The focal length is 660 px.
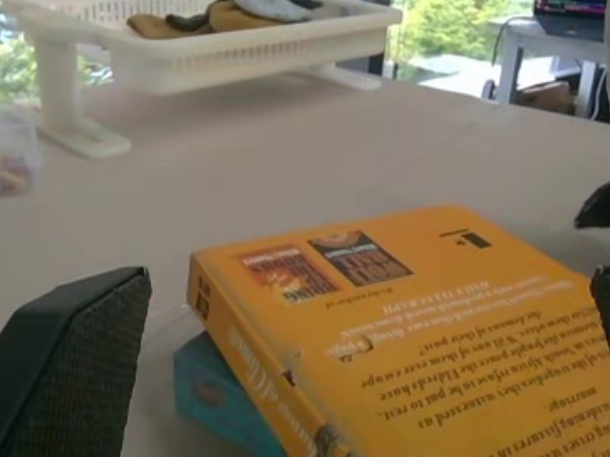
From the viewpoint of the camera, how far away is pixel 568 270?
29.2 cm

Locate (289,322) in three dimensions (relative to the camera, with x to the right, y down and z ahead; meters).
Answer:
(-0.006, 0.035, 0.246)

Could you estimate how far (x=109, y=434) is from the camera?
0.277 ft

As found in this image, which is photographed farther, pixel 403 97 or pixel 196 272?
pixel 403 97

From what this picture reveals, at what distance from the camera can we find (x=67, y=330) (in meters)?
0.074

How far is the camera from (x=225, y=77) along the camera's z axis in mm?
610

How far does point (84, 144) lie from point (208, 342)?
1.054ft

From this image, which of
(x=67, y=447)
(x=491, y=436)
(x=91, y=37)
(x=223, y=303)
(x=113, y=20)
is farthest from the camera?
(x=113, y=20)

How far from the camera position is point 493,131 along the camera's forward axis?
66.1 cm

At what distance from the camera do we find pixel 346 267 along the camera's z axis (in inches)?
11.14

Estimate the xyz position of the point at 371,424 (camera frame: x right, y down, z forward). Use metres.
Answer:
(0.020, 0.060, 0.201)

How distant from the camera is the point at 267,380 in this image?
0.232m

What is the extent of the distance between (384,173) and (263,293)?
0.968ft

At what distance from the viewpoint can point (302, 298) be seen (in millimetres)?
260

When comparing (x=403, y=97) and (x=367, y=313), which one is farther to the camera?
(x=403, y=97)

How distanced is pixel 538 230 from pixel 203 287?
267 millimetres

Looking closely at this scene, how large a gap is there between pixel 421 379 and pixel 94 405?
15.8cm

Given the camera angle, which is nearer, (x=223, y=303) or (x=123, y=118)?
(x=223, y=303)

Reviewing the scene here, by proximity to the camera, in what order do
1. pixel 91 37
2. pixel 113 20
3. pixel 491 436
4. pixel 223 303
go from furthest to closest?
pixel 113 20
pixel 91 37
pixel 223 303
pixel 491 436

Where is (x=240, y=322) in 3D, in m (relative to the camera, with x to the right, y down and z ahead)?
(-0.025, 0.036, 0.252)

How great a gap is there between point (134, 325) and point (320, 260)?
0.194 m

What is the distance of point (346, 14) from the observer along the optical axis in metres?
0.766
